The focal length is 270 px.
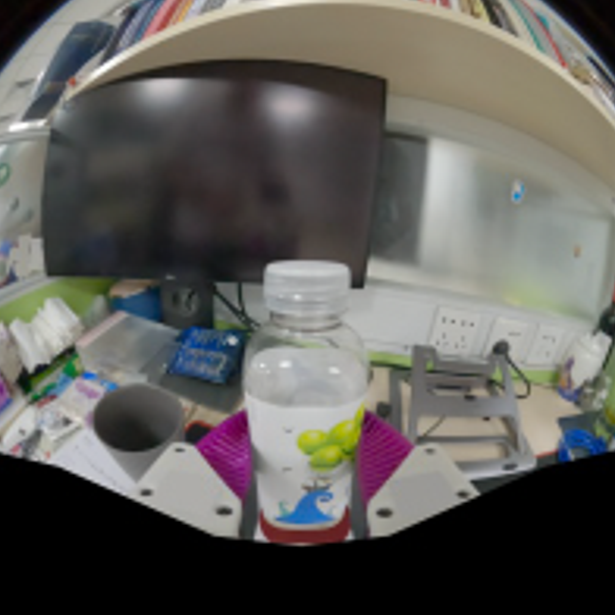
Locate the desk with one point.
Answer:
[531, 418]

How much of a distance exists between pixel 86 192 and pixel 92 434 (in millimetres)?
341

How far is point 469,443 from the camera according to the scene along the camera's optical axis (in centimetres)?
29.5

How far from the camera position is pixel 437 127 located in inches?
12.77

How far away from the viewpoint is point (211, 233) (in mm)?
338

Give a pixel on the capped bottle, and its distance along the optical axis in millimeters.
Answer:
(305, 403), 95 millimeters

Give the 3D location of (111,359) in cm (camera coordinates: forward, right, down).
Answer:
(30.6, -27.4, 7.6)

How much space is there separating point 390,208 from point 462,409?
32.2cm

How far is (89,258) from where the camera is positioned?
322 millimetres

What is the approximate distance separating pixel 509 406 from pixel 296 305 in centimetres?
39.7

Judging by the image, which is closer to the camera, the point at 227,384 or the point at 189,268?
the point at 189,268

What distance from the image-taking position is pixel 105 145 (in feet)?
0.83

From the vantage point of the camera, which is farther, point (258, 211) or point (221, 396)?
point (221, 396)

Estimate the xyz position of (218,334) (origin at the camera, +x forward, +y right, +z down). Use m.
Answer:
(0.416, -0.141, 0.043)

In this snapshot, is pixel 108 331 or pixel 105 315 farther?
pixel 105 315

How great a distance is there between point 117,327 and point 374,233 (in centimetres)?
45.0

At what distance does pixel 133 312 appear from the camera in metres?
0.43

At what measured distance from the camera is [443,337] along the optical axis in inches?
16.81

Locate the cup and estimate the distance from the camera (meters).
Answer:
(139, 422), 0.215 meters

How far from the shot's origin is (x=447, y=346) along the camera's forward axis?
432 millimetres
